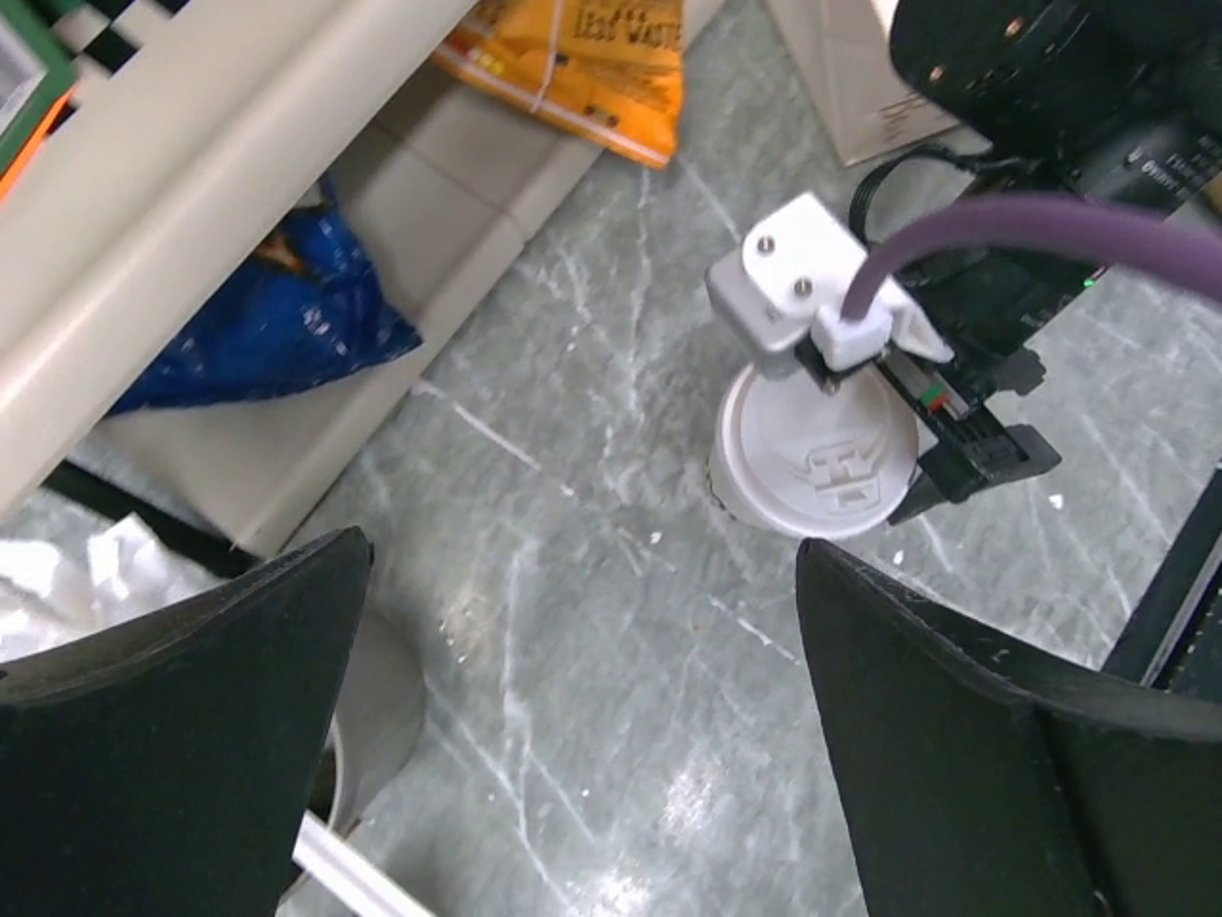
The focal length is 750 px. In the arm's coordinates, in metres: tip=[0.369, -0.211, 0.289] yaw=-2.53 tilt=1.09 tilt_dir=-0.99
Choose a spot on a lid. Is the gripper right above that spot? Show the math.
Lid: at (821, 463)
Going straight down, the gripper lands at: (571, 597)
Offset right in the image ≈ 0.101 m
Offset up in the image ≈ 0.052 m
Image right, in the arm's axes = (cos(yaw), sin(yaw)) = (cos(-2.53), sin(-2.53)) = (-0.819, -0.574)
Image up, in the arm's axes = (-sin(yaw), cos(yaw)) = (0.574, -0.819)
Move = offset right * image right + offset up * image up = 0.101 * (-0.819, -0.574) + 0.052 * (0.574, -0.819) = (-0.053, -0.101) m
Goal = tip + move = (0.369, -0.211) + (-0.053, -0.101) = (0.316, -0.312) m
Distance to move = sqrt((-0.053)^2 + (-0.101)^2) = 0.114 m
Lined up (within 0.02 m)? 0.114 >= 0.02, so no
